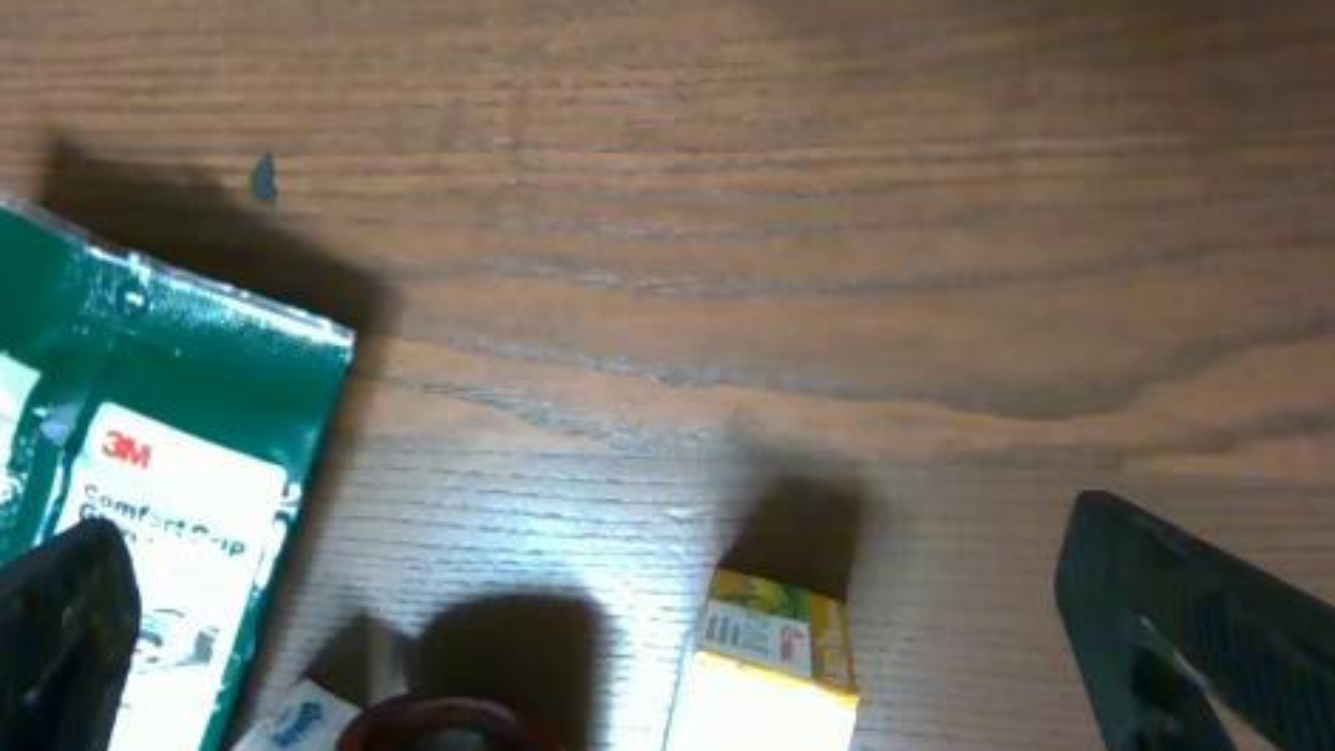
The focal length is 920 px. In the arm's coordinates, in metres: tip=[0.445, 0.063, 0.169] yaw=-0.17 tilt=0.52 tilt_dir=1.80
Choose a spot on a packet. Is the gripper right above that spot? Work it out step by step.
Packet: pixel (114, 392)
Spot straight below the gripper: (709, 399)
Gap right in the picture ≈ -0.167 m
Gap up in the picture ≈ 0.000 m
Picture right, in the arm's axes = (cos(yaw), sin(yaw)) = (cos(-0.17), sin(-0.17)) = (0.986, -0.169)
Picture up, in the arm's axes = (-sin(yaw), cos(yaw)) = (0.169, 0.986)
Move = gap right × picture right + gap up × picture up = -0.167 × (0.986, -0.169) + 0.000 × (0.169, 0.986) = (-0.165, 0.028) m
New position = tip + move = (0.445, 0.063) + (-0.165, 0.028) = (0.280, 0.091) m
Length of the move = √((-0.165)² + 0.028²) = 0.167 m
Lined up (within 0.02 m)? 0.167 ≥ 0.02, so no
